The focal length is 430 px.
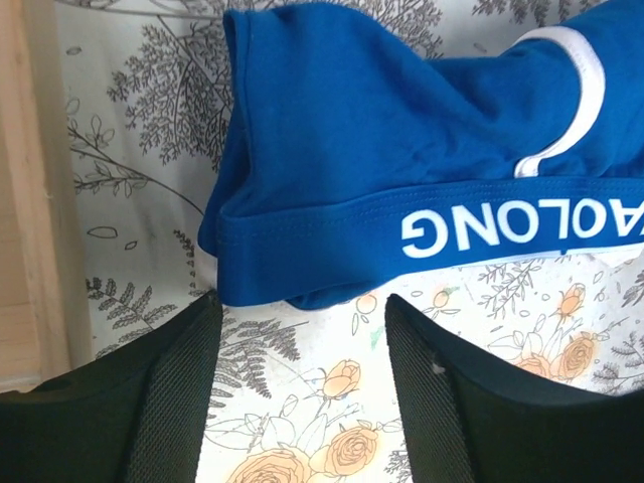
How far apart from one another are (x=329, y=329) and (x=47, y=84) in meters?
0.13

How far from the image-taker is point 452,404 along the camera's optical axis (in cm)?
8.1

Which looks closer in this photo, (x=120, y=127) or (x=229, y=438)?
(x=120, y=127)

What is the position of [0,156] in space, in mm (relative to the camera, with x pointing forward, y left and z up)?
(117, 89, 24)

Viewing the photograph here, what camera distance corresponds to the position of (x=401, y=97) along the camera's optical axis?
0.435ft

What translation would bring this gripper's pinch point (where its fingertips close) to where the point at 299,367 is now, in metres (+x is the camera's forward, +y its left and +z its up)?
(0.028, 0.003, -0.032)

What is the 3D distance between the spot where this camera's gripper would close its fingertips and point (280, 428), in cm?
6.7

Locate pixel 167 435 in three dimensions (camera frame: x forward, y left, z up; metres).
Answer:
(0.089, 0.033, -0.041)

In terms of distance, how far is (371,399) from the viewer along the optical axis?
7.76 inches

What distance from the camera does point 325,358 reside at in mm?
181

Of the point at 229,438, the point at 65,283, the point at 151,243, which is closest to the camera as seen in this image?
the point at 65,283

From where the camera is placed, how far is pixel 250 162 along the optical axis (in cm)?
11.8

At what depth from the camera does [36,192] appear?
0.274 ft

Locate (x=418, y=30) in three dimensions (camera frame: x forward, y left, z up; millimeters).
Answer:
(163, -36, 79)

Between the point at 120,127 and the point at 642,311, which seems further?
the point at 642,311

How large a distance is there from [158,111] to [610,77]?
14.5 centimetres

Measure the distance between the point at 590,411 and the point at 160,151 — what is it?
0.13 metres

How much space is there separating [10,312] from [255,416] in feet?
0.32

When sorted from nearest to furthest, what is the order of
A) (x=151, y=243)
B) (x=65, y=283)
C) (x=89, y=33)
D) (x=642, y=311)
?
(x=65, y=283) < (x=89, y=33) < (x=151, y=243) < (x=642, y=311)

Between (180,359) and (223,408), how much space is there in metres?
0.08

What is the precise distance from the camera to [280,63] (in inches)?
4.38

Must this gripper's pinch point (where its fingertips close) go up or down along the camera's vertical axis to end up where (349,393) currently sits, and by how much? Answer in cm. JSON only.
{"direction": "down", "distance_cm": 4.7}

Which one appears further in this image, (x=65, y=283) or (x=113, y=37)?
(x=113, y=37)

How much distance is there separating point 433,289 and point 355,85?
106mm

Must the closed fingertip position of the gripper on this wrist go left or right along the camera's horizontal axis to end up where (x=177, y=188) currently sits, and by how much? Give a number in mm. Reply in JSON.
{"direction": "left", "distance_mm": 42}

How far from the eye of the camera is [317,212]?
0.13m

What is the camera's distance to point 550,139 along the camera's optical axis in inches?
5.64
